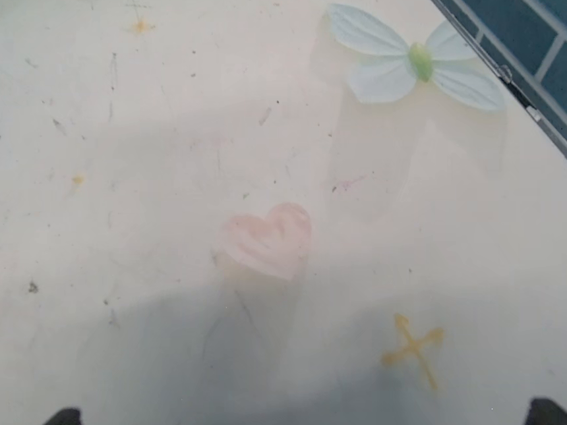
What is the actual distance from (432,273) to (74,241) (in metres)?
0.144

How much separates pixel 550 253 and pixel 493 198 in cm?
3.2

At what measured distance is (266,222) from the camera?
0.189 meters

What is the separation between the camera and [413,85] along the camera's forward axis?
24.2cm

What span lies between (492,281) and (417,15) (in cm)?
17.4

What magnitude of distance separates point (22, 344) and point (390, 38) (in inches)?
9.19

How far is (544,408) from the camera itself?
92 mm

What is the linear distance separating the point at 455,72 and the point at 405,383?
0.554ft

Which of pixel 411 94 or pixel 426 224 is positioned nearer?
pixel 426 224

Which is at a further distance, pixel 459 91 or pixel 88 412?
pixel 459 91

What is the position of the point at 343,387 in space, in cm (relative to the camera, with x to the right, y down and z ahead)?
(2.1, 5.5, 15.9)

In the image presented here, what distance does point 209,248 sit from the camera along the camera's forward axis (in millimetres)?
181

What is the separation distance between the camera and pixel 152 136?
0.687ft

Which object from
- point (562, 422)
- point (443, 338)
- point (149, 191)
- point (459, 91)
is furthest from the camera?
point (459, 91)

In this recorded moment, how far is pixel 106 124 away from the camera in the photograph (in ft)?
0.693

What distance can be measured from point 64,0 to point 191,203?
0.530ft

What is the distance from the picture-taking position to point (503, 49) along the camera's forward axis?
33.1 centimetres

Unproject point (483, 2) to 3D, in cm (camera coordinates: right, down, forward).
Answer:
(15.9, -15.5, 33.5)

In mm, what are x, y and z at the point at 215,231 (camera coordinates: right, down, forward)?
(-27, 7, 185)

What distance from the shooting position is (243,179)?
0.657ft

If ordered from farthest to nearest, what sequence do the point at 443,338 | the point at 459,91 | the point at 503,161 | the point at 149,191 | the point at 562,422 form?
the point at 459,91 > the point at 503,161 > the point at 149,191 > the point at 443,338 > the point at 562,422

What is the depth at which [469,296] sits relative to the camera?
0.590 feet
